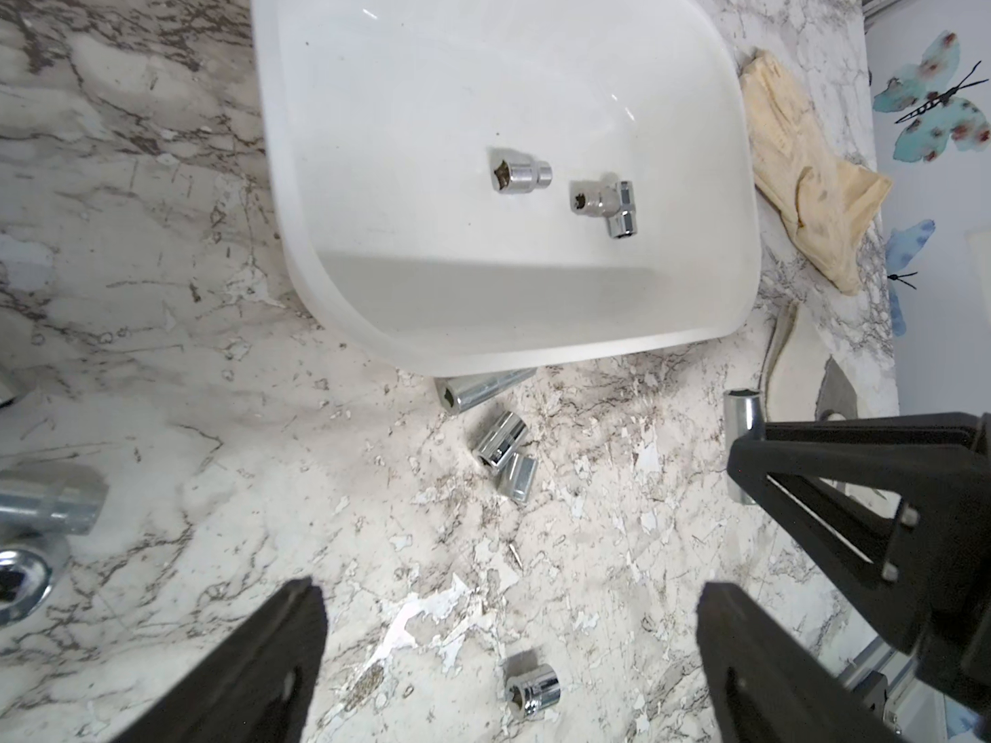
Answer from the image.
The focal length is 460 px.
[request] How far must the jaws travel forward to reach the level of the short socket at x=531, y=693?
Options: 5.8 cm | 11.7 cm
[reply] 5.8 cm
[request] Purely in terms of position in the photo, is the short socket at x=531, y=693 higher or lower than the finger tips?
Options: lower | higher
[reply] lower
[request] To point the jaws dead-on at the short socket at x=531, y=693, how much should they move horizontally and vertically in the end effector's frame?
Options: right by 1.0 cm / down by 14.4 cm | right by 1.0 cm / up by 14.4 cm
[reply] right by 1.0 cm / down by 14.4 cm
